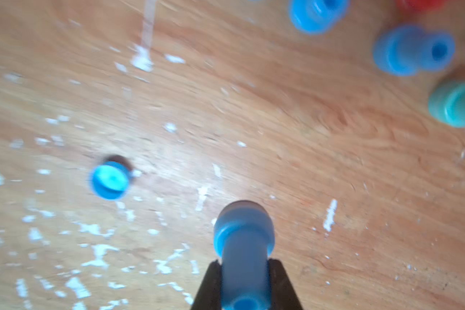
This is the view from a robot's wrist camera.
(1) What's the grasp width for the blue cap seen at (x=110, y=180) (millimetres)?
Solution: 27 mm
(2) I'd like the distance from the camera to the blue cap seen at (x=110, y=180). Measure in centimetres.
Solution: 18 cm
